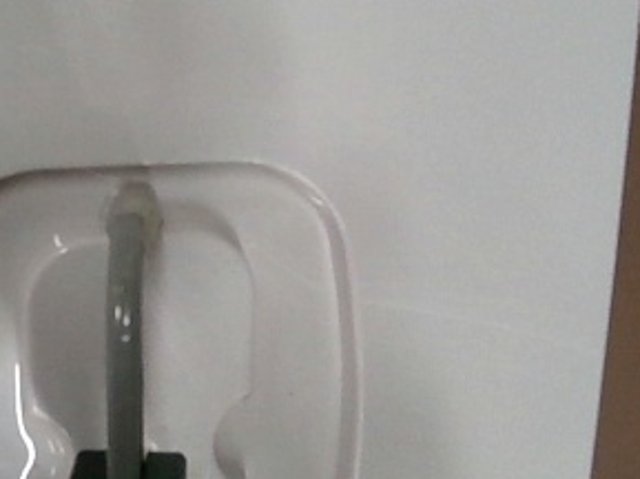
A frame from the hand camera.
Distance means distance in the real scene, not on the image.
1. How much distance lies between the spot at pixel (537, 265) and the spot at pixel (244, 409), point to point?
3.0 inches
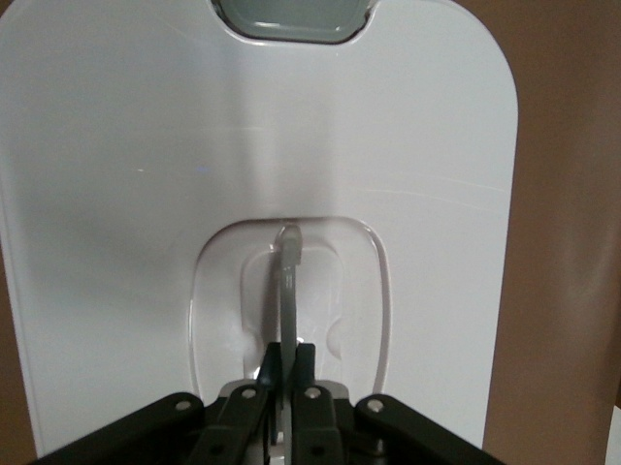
2. How much distance lies between the spot at pixel (552, 77) and the spot at pixel (163, 391), point to point?
16.2 inches
